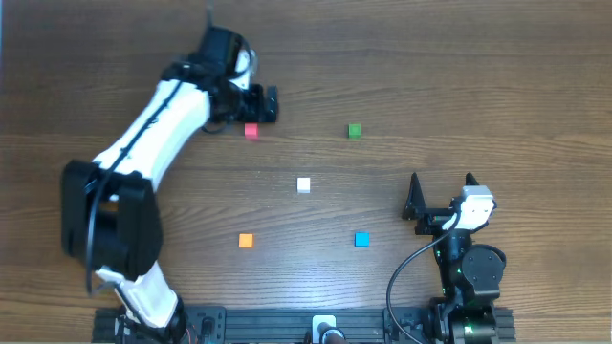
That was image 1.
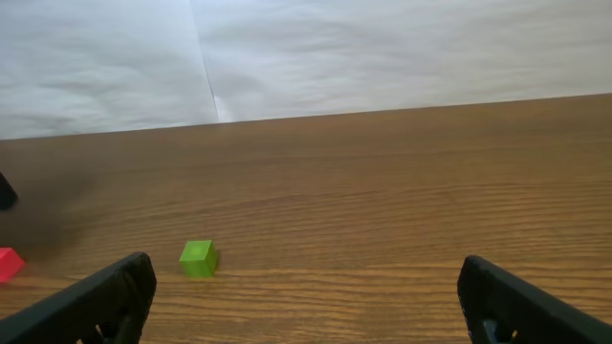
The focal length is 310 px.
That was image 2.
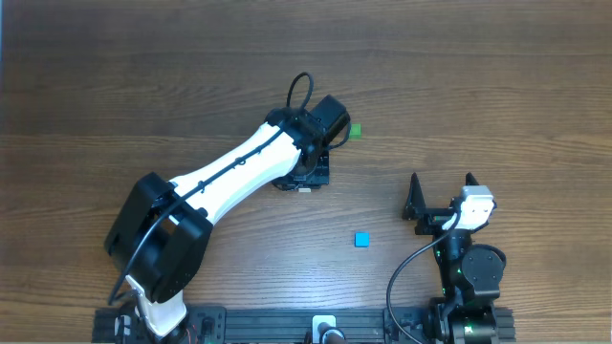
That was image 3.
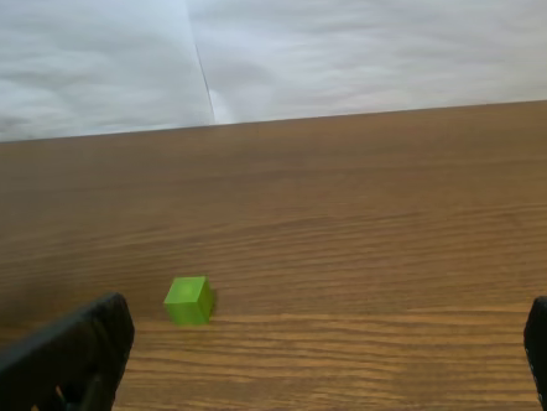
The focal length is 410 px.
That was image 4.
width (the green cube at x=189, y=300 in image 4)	3.6 centimeters.
